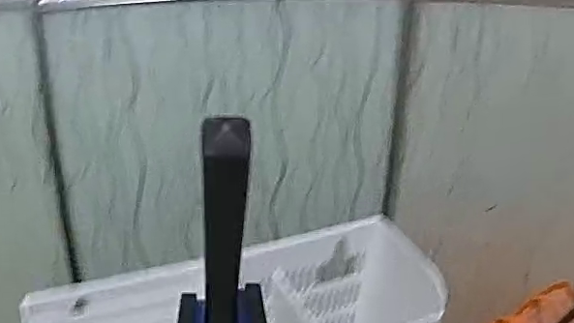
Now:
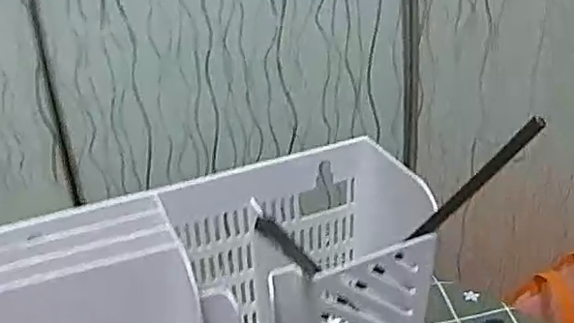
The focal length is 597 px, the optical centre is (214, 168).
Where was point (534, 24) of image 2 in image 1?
[518, 85]
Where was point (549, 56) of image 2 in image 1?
[528, 115]
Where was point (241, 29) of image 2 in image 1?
[241, 72]
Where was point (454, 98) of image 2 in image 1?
[435, 149]
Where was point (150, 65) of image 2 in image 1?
[149, 99]
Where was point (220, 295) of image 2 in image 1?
out of view
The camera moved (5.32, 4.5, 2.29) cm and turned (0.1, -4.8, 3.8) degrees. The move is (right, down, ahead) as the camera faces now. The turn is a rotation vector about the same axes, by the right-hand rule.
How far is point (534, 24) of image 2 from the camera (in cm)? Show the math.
Same point in image 1: (518, 85)
Lens distortion: too large to triangulate
Estimated depth ≈ 68.7 cm
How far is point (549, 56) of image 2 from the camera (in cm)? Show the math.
Same point in image 1: (528, 115)
Lens distortion: too large to triangulate
Estimated depth ≈ 70.7 cm
